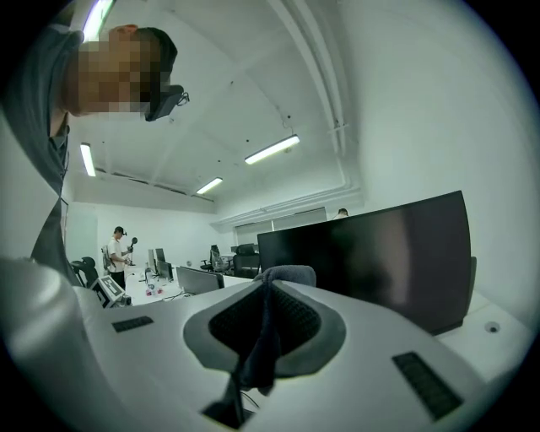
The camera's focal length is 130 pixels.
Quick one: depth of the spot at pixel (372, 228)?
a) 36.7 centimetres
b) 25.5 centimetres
b
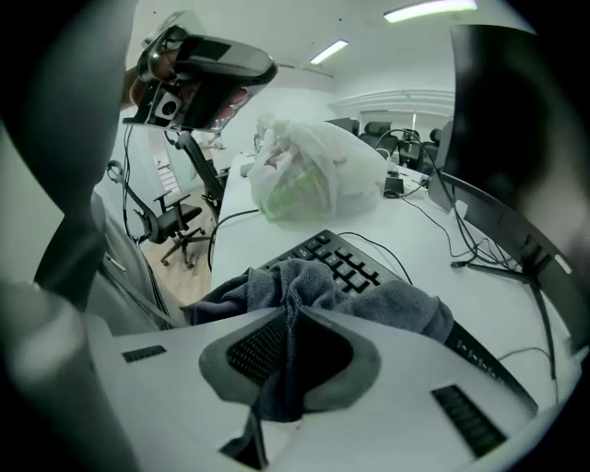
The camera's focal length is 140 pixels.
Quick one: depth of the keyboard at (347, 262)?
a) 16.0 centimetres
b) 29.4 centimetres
a
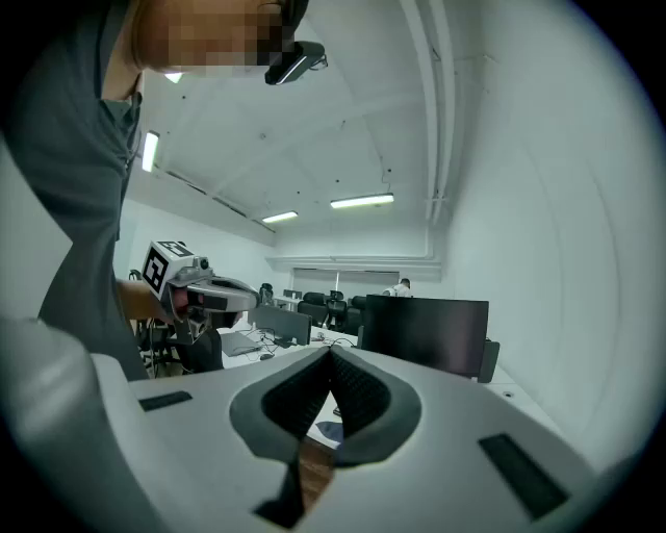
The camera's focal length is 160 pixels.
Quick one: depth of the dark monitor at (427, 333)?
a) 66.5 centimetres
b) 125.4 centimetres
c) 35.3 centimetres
a
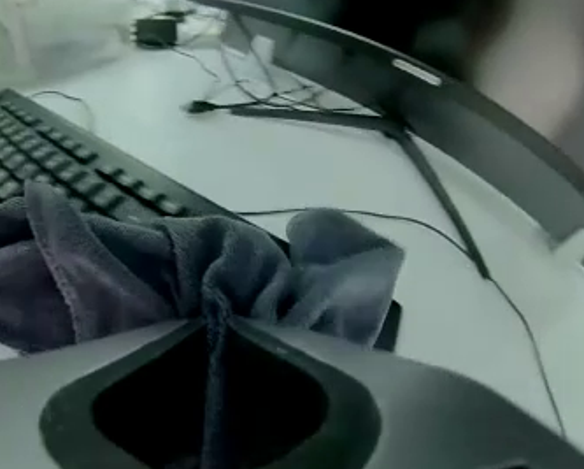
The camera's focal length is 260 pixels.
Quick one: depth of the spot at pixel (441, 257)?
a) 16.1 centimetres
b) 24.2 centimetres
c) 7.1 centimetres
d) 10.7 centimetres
b
